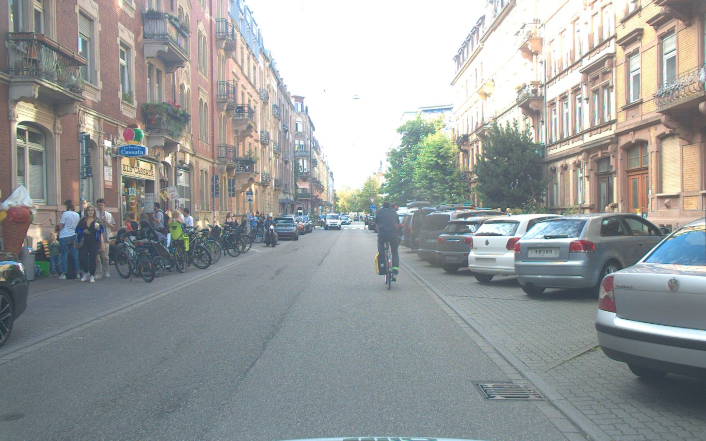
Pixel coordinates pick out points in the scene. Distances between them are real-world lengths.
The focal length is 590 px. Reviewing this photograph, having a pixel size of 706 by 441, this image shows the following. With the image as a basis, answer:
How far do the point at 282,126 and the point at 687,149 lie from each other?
52176 mm

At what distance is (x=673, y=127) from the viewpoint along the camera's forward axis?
21.0 meters

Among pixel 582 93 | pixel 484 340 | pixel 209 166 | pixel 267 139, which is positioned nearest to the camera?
pixel 484 340

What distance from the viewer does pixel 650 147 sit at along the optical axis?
23.8 metres

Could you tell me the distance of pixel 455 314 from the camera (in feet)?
30.7

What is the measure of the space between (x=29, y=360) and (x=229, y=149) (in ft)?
107

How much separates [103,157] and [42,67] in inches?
149

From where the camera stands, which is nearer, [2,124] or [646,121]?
[2,124]

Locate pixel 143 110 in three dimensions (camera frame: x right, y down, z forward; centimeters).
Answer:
(-828, -390, 2281)

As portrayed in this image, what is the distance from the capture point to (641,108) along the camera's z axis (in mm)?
24534

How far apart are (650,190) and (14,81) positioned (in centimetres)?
2225

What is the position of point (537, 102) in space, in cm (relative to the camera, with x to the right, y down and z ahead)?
(1106, -673, 3668)

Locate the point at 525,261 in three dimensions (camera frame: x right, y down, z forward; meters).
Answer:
(2.93, 0.76, 10.47)

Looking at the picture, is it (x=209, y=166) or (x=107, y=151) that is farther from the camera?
(x=209, y=166)

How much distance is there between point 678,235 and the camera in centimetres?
549

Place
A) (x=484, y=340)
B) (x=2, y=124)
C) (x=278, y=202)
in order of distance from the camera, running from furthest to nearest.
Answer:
(x=278, y=202)
(x=2, y=124)
(x=484, y=340)

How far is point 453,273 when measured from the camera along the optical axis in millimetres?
15657

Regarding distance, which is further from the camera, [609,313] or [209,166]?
[209,166]

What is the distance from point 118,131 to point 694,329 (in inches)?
770

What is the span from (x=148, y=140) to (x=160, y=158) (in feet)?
4.38

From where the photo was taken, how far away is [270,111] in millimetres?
58645

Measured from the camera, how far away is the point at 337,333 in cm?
783

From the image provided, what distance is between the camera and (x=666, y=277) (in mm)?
4567
